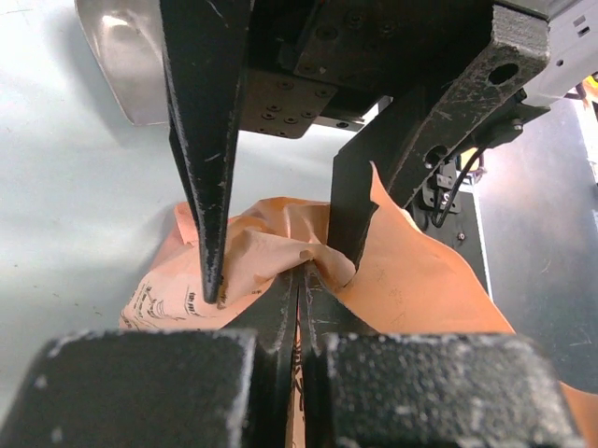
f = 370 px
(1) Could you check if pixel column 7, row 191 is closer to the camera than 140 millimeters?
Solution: nope
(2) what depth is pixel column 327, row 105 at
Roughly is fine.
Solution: roughly 164 millimeters
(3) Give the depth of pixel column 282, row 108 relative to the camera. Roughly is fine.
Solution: roughly 153 millimeters
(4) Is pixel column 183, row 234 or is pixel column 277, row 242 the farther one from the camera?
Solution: pixel column 183, row 234
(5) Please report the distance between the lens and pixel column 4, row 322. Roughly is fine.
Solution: roughly 243 millimeters
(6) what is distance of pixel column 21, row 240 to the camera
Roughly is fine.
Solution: roughly 259 millimeters
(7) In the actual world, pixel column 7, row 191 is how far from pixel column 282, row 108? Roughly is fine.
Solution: roughly 235 millimeters
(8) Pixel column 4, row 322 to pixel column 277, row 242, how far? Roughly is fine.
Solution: roughly 223 millimeters
